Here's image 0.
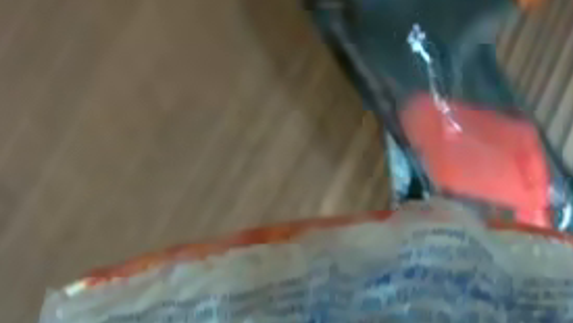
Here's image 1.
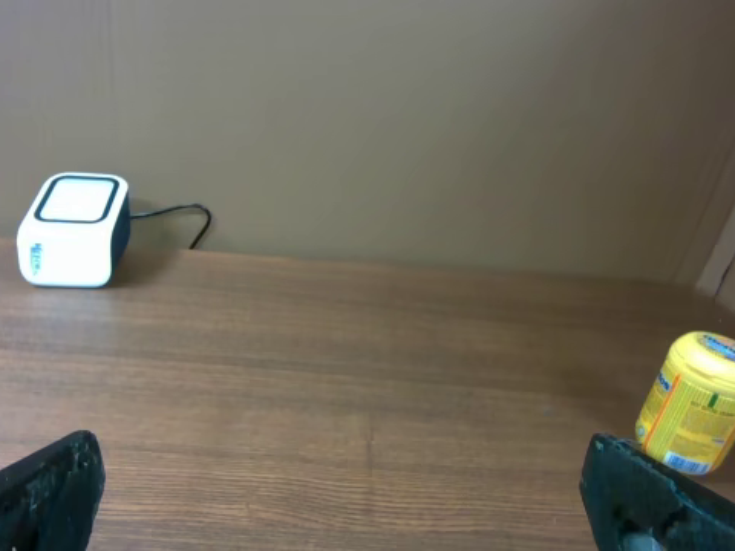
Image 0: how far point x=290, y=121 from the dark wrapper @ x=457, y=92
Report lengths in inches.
Approximately 2.0 inches.

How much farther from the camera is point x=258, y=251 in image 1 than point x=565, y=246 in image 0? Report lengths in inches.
22.6 inches.

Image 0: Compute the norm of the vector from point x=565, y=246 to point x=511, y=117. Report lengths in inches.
Approximately 4.9 inches.

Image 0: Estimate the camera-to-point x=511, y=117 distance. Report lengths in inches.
Approximately 7.3 inches.

